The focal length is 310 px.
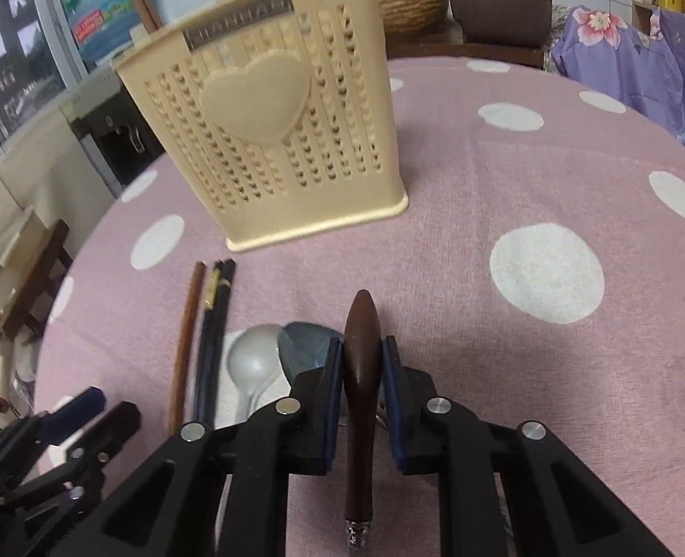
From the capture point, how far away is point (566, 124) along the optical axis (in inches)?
8.97

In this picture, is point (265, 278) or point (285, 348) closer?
point (285, 348)

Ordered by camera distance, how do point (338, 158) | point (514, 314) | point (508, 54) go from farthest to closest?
point (508, 54)
point (338, 158)
point (514, 314)

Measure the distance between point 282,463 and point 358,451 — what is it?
4.5cm

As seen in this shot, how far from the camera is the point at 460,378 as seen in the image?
0.127 meters

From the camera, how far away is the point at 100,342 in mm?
200

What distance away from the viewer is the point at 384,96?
0.138 m

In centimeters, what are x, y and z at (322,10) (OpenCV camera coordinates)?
(-1.1, -11.6, 9.9)

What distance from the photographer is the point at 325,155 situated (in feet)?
0.547

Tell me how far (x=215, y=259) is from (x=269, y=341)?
0.091 meters

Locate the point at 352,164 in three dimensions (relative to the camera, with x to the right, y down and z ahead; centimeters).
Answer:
(0.5, -6.5, 17.0)

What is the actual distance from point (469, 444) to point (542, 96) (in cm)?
39.5

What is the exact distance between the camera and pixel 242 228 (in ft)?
0.670

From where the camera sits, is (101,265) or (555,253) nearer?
(555,253)

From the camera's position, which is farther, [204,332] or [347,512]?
[204,332]

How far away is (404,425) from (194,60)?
16.9cm

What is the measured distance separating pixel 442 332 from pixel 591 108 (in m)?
0.351

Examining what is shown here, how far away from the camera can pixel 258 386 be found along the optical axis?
148 millimetres

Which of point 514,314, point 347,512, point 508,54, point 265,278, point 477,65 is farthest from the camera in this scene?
point 508,54

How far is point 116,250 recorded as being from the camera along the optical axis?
28.2 cm

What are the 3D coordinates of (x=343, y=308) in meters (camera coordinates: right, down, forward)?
(0.000, 0.016, 0.165)

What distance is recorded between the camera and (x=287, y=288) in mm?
184

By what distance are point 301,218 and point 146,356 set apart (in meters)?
0.144
